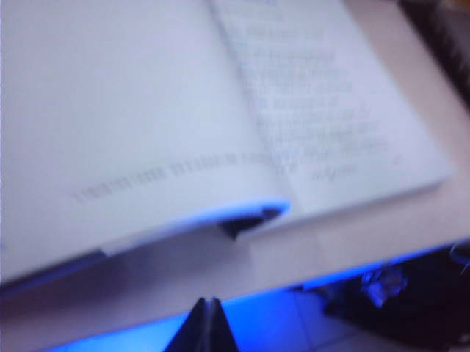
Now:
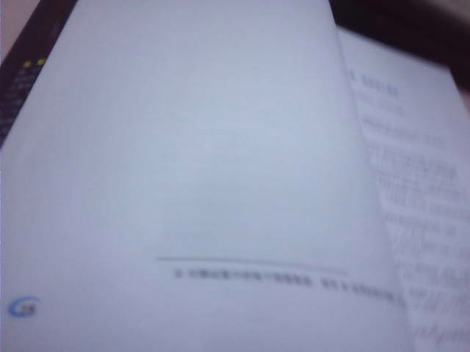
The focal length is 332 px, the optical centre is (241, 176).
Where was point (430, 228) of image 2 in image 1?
[316, 102]
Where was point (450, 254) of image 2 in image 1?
[334, 117]
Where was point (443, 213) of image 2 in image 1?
[326, 88]
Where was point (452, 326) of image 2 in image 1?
[341, 166]
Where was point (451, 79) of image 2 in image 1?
out of view
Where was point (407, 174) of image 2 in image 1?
[291, 66]
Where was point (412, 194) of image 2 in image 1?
[297, 80]
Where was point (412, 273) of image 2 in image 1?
[303, 137]
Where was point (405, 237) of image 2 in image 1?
[295, 113]
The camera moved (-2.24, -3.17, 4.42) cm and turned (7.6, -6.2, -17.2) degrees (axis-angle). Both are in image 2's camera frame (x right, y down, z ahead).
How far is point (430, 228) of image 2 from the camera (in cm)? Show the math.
Match in image 1: (316, 102)
Lens distortion: small
Corrected for the turn = (316, 102) rotated by (-7.6, 6.2, 17.2) degrees = (365, 176)
Disparity in x = 365 − 430 = -65 px
Pixels from centre = 365 − 241 = 124 px
Depth = (focal length × move right − pixels from centre × move ahead) ÷ disparity = (332 × (-2.24) − 124 × 4.42) ÷ (-65) = (-743.68 − 548.08) ÷ (-65) = -1291.76 ÷ (-65) = 19.9 cm
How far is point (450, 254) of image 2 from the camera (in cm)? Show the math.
Match in image 1: (334, 117)
Lens distortion: small
Corrected for the turn = (334, 117) rotated by (-7.6, 6.2, 17.2) degrees = (380, 196)
Disparity in x = 380 − 450 = -70 px
Pixels from centre = 380 − 241 = 139 px
Depth = (focal length × move right − pixels from centre × move ahead) ÷ disparity = (332 × (-2.24) − 139 × 4.42) ÷ (-70) = (-743.68 − 614.38) ÷ (-70) = -1358.06 ÷ (-70) = 19.4 cm
